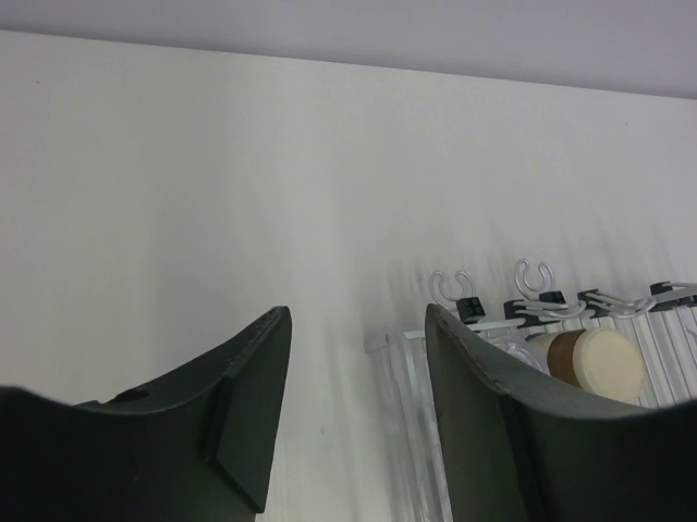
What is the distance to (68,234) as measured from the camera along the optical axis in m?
0.388

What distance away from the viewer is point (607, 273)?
542mm

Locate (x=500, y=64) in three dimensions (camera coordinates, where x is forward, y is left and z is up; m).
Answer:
(0.585, -0.203, 0.274)

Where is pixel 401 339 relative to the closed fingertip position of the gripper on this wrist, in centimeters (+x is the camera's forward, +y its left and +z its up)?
(20.2, -3.8, -4.5)

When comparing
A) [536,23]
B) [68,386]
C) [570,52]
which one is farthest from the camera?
[570,52]

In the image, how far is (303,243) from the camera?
1.464 feet

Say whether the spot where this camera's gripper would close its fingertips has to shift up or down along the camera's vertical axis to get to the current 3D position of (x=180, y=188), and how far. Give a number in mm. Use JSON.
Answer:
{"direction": "up", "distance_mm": 93}

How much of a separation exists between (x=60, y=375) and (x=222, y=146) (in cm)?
26.5

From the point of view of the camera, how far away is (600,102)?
25.38 inches

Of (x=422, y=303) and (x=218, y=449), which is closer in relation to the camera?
(x=218, y=449)

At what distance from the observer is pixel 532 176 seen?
559mm

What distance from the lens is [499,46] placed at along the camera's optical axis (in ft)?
1.808

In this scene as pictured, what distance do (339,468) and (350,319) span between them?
139 mm

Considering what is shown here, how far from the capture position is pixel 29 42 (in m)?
0.435

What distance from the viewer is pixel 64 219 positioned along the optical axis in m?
0.392

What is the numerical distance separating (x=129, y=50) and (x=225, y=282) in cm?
28.5

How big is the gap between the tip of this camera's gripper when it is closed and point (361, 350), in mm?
286

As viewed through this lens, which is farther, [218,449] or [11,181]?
[11,181]

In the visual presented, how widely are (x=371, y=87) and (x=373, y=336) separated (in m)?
0.313

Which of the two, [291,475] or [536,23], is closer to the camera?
[291,475]

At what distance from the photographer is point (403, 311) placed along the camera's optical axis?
0.452 m

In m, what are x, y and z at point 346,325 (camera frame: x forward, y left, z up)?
(0.431, 0.007, -0.065)

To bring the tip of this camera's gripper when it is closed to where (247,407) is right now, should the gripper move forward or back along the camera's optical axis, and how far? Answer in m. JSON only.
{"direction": "back", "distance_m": 0.054}

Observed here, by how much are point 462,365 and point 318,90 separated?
480 mm

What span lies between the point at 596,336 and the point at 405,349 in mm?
159

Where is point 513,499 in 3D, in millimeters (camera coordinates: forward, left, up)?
(68, -26, -38)

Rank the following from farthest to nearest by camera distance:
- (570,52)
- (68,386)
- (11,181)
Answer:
(570,52) → (11,181) → (68,386)
